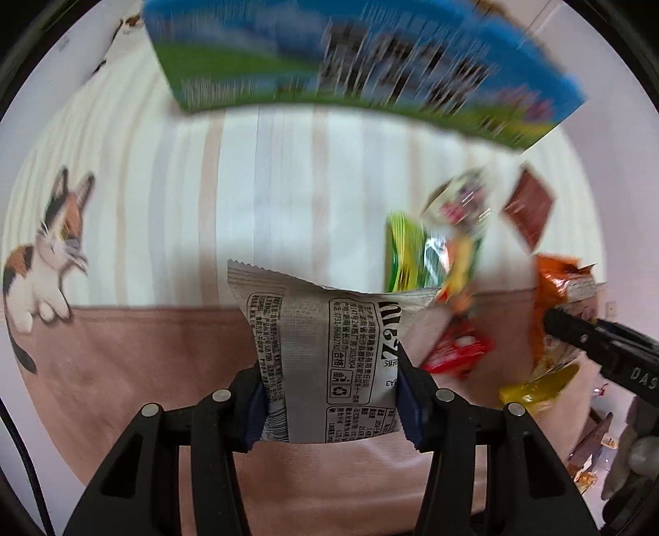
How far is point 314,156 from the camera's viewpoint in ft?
0.534

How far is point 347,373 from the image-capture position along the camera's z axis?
88 millimetres

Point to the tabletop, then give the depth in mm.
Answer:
[157, 371], 159 mm

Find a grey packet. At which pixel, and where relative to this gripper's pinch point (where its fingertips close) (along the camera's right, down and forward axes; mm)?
[330,359], offset (1, -6, -44)

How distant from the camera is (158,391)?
15.9 cm

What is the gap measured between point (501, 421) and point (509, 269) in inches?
6.89

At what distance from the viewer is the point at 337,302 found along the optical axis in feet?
0.301

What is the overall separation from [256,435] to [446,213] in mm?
187

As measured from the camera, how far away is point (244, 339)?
16.6cm

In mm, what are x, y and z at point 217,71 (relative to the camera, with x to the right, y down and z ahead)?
(-74, -138, 116)

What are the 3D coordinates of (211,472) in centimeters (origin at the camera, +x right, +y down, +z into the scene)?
(-2.8, 4.6, 4.2)

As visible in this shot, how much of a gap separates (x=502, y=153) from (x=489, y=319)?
16.5 centimetres

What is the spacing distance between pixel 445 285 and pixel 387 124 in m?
0.133

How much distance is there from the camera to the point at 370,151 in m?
0.168

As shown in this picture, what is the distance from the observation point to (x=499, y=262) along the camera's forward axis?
18.5cm

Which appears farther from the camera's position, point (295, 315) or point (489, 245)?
point (489, 245)

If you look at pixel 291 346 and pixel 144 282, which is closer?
pixel 291 346

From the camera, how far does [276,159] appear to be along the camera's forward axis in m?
0.160

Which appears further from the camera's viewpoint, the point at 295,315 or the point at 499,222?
the point at 499,222
